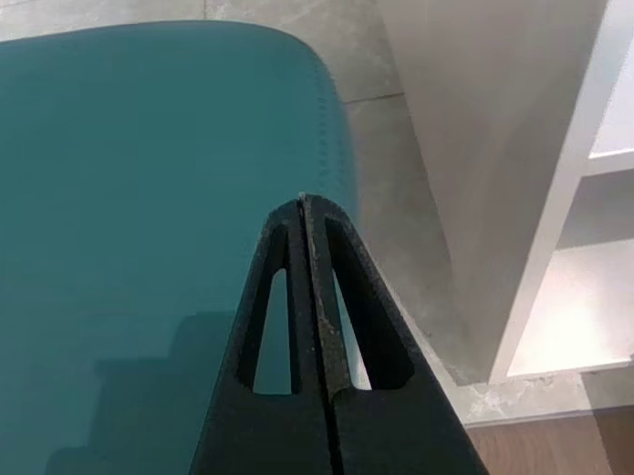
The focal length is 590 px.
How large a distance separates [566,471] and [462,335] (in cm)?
19.5

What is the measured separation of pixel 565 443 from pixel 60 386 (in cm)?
66.5

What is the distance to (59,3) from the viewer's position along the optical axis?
4.713ft

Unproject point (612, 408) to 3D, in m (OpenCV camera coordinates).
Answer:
(0.340, 0.199, 0.714)

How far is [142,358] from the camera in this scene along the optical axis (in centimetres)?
17.7

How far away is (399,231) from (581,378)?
1.024 ft

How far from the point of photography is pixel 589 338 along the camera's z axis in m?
0.64

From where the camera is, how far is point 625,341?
0.63m

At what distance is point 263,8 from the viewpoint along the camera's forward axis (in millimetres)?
1292

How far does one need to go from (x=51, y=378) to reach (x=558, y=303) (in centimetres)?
59.6

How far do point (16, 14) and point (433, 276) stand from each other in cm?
128.3

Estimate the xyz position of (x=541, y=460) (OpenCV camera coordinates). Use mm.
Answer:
(253, 255, 695)

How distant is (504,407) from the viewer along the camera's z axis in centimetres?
73.5

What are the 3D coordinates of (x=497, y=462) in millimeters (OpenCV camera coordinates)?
(206, 260, 701)

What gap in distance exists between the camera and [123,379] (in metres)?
0.18

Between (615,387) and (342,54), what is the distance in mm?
756

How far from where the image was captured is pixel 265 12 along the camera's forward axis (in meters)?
1.28

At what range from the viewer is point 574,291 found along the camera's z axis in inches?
26.44
